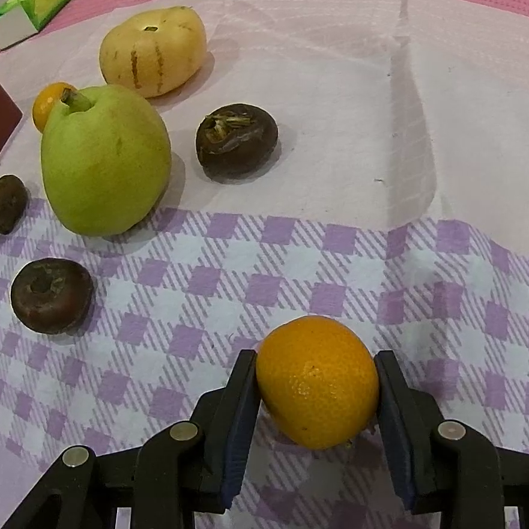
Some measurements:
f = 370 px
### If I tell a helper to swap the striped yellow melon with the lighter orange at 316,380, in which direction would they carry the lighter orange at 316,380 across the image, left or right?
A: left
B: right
A

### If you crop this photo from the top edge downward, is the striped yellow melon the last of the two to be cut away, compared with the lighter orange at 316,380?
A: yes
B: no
B

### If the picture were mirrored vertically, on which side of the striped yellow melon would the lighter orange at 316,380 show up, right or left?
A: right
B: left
A

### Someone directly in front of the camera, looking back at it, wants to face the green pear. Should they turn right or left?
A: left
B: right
B

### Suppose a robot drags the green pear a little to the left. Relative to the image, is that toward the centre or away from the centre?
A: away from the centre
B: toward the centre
A

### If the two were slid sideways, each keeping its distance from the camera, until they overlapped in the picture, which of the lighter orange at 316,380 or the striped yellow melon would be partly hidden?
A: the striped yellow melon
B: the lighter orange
A

